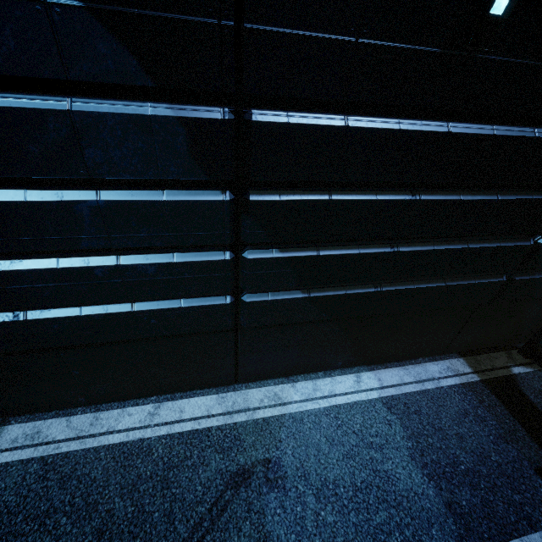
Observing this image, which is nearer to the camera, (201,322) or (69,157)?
(69,157)

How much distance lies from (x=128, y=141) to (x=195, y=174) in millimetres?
761

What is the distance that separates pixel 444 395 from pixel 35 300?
8.84 metres

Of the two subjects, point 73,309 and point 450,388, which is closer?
point 73,309

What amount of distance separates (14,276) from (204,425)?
4472 millimetres

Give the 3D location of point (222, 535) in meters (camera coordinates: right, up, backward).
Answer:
(-0.82, -4.45, -4.56)

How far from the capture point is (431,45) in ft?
10.4

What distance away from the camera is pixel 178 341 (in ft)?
17.5

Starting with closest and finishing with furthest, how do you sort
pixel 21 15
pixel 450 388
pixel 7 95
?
pixel 21 15 → pixel 7 95 → pixel 450 388

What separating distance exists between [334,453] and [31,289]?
6174 mm

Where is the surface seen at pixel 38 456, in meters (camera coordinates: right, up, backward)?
(-4.48, -3.59, -5.23)

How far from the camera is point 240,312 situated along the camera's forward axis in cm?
501

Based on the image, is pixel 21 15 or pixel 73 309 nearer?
pixel 21 15

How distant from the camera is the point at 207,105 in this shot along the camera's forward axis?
3.11m

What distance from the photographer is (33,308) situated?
414 cm

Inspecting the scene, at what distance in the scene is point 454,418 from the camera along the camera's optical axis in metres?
6.48

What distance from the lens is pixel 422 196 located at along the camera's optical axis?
13.8 ft

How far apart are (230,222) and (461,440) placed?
699 centimetres

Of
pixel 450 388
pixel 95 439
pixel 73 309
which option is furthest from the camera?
pixel 450 388

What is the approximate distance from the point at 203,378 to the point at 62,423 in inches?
118

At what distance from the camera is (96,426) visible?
5.73m

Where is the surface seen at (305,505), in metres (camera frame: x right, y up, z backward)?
(0.63, -4.29, -4.96)

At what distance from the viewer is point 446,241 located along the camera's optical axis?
5.00m
